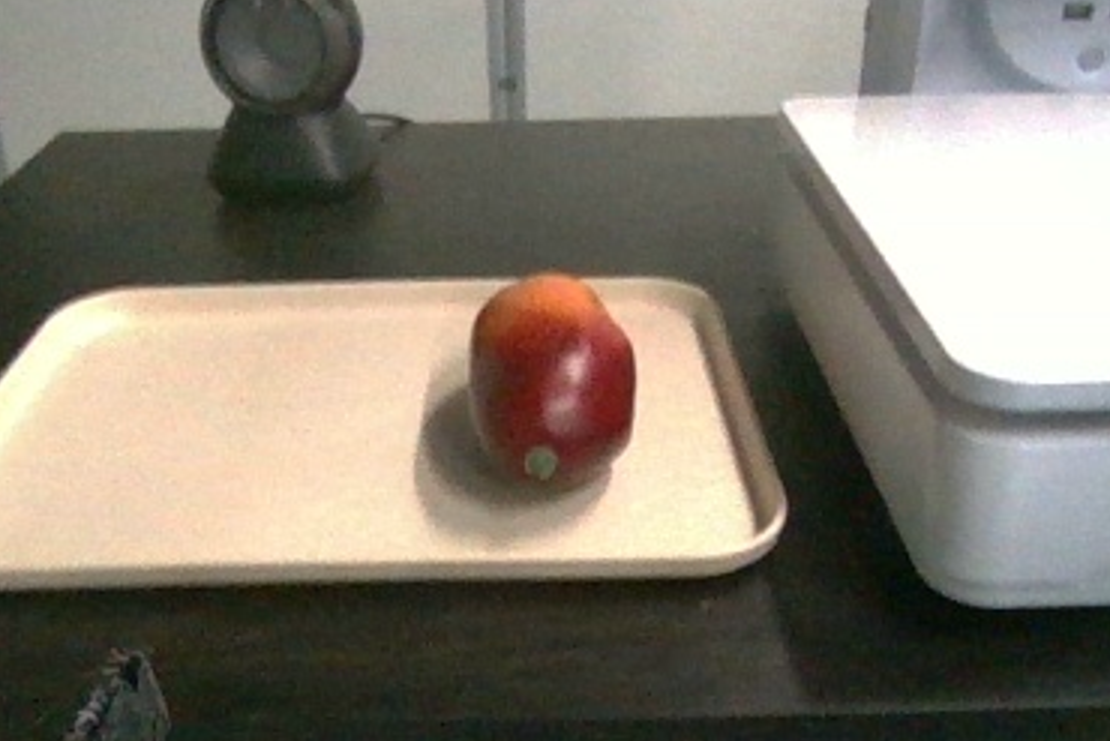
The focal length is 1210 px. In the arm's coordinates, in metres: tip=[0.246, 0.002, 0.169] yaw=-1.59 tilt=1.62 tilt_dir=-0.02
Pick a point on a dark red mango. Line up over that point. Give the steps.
Dark red mango: pixel (550, 376)
Spot straight below the gripper: below the image
Error right in the image ≈ -0.007 m
Error up in the image ≈ 0.289 m
Image right, in the arm's axes = (cos(yaw), sin(yaw)) = (cos(-1.59), sin(-1.59)) = (-0.019, -1.000)
Image up, in the arm's axes = (-sin(yaw), cos(yaw)) = (1.000, -0.019)
Move = error right × image right + error up × image up = -0.007 × (-0.019, -1.000) + 0.289 × (1.000, -0.019) = (0.289, 0.002) m
Goal = tip + move = (0.246, 0.002) + (0.289, 0.002) = (0.535, 0.004) m
Length of the move = √(0.289² + 0.002²) = 0.289 m
Lined up before moving (within 0.02 m)? 0.289 ≥ 0.02, so no
